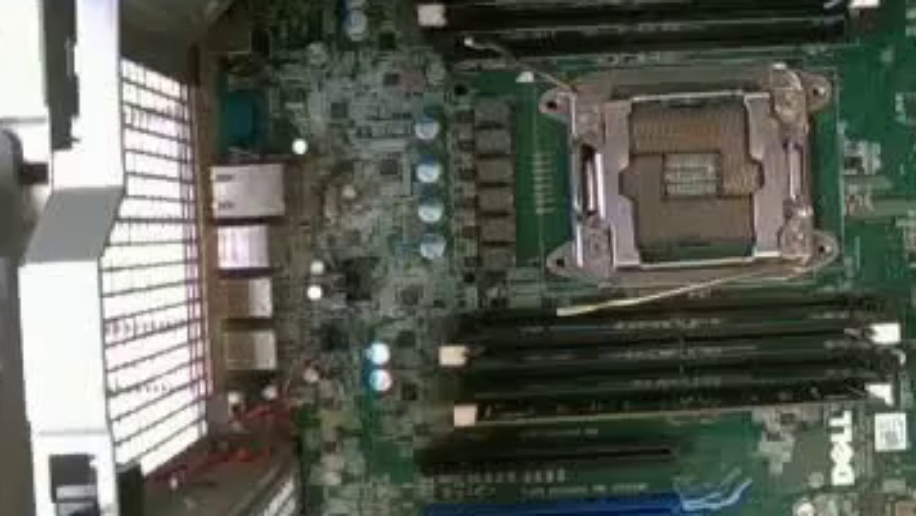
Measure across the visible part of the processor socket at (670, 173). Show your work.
True size ~ 8.3 cm
Endpoints: (574, 178), (812, 167)
Size in the image = sqrt((812 - 574)**2 + (178 - 167)**2) = 238 px
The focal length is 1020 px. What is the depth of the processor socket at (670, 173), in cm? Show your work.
Depth = focal length * true size / size in the image = 1020 * 8.3 / 238 = 35.6 cm
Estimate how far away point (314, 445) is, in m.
0.36
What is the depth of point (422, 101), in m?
0.36
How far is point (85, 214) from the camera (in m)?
0.22
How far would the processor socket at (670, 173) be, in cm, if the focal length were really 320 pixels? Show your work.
Depth = focal length * true size / size in the image = 320 * 8.3 / 238 = 11.2 cm
